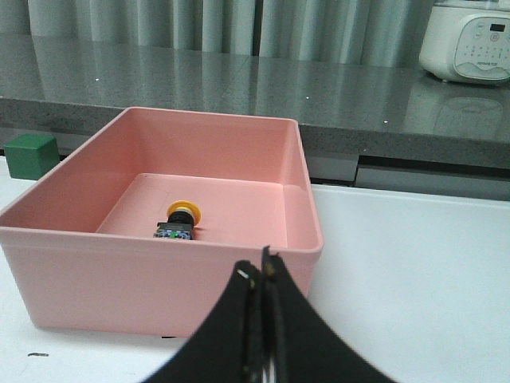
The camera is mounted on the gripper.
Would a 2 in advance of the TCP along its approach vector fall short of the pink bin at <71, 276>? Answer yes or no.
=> yes
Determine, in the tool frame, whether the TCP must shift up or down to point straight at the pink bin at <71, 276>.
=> down
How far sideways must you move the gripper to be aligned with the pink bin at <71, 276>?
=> 13.8 cm to the left
